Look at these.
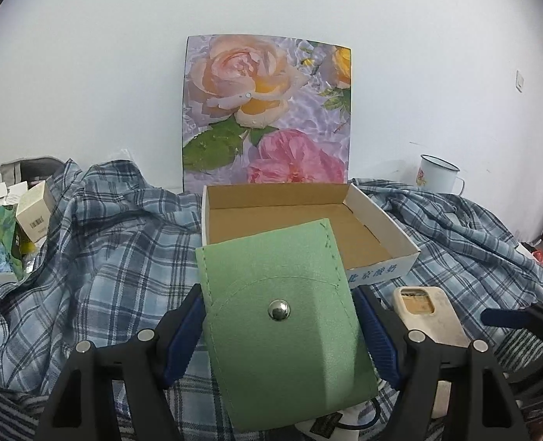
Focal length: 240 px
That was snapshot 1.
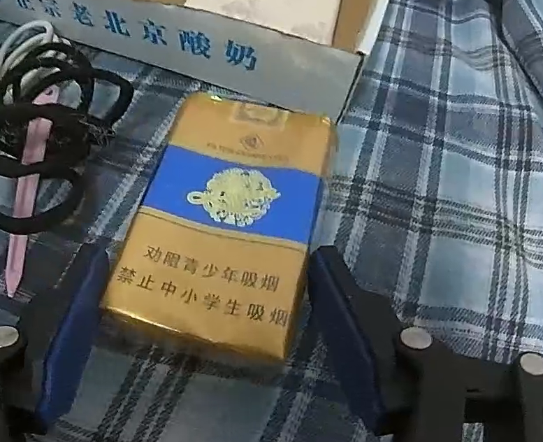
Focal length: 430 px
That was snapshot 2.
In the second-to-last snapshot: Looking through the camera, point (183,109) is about 33.5 cm away.
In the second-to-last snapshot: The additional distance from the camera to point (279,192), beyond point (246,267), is 26.1 cm.
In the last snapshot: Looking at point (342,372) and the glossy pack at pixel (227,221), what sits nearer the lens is point (342,372).
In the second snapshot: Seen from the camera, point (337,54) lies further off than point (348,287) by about 3.2 cm.
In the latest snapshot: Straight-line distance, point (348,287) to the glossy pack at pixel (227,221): 3.9 cm.
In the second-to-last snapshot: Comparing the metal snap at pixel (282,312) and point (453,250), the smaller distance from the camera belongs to the metal snap at pixel (282,312).
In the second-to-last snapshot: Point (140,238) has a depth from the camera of 27.1 cm.
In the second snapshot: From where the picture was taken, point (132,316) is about 10.3 cm away.
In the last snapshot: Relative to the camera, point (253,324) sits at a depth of 10.6 cm.
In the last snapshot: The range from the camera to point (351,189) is 15.2 cm.
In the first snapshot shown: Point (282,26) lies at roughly 31.0 cm from the camera.
